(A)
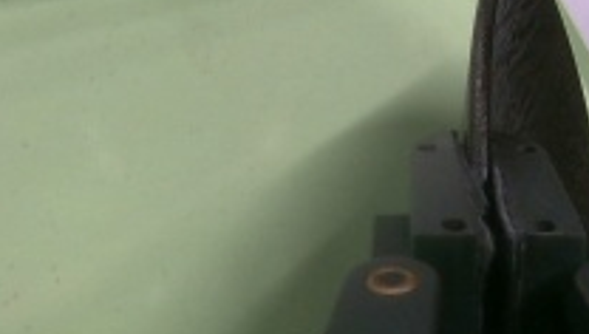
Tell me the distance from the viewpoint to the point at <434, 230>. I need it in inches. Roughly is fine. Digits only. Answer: 3
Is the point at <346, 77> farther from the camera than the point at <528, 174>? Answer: yes
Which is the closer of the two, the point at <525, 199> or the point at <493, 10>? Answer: point at <525, 199>
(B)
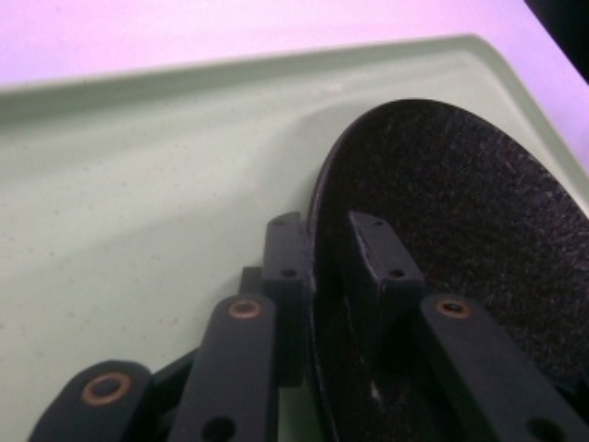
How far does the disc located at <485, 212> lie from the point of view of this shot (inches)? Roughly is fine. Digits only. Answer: 7
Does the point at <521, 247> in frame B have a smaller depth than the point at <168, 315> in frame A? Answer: no
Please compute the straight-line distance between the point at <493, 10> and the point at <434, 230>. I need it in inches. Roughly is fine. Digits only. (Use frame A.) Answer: 4
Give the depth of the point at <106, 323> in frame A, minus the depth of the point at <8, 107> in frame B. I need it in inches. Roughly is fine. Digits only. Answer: 2
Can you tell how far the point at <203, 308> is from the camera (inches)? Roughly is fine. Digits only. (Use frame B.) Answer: 4
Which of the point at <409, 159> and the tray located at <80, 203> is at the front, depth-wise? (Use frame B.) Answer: tray located at <80, 203>
